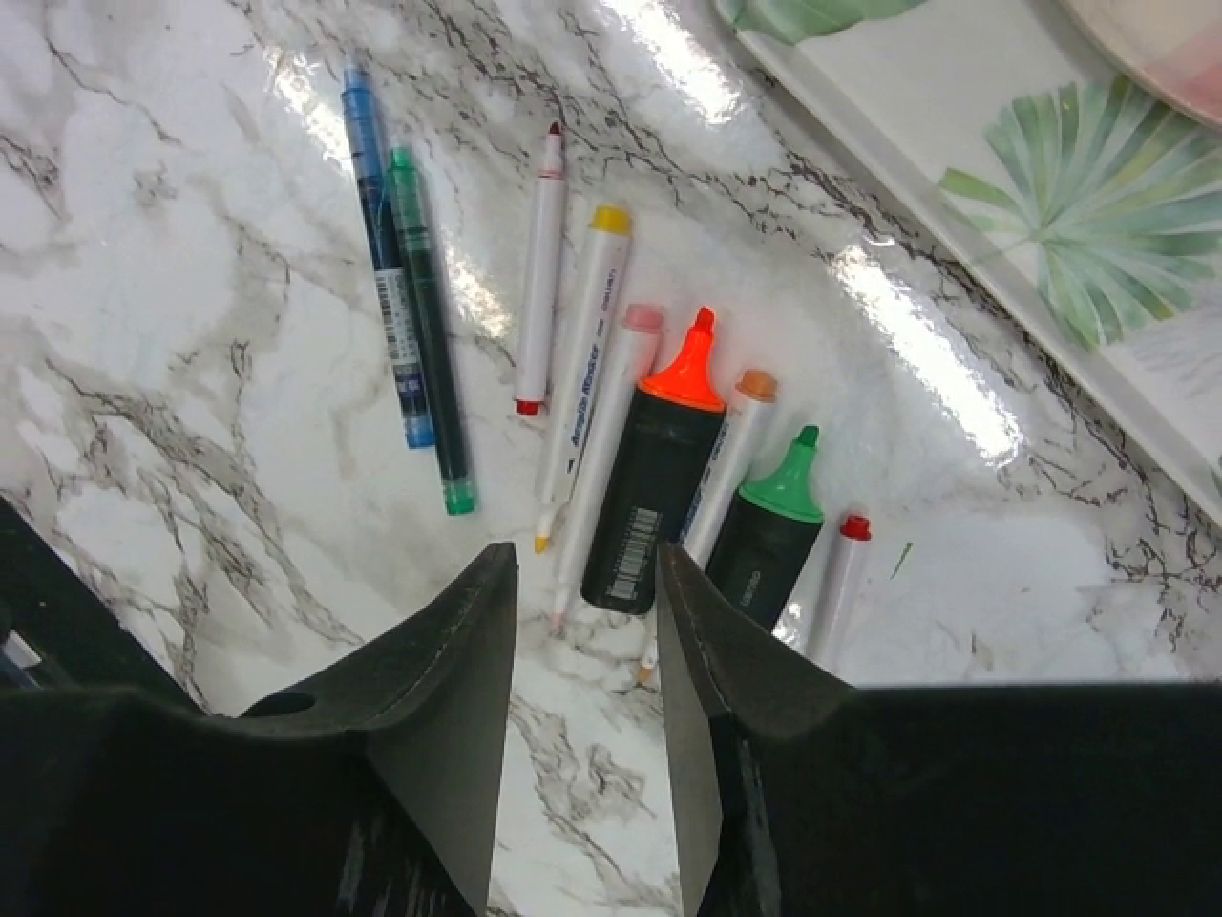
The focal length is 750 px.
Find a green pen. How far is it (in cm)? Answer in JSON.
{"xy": [774, 520], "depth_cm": 22.4}
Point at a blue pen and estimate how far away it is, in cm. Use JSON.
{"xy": [363, 128], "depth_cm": 22.3}
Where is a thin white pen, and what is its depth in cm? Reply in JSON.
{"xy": [634, 342], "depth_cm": 22.2}
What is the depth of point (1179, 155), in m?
0.189
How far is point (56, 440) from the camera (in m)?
0.281
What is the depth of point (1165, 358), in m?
0.203
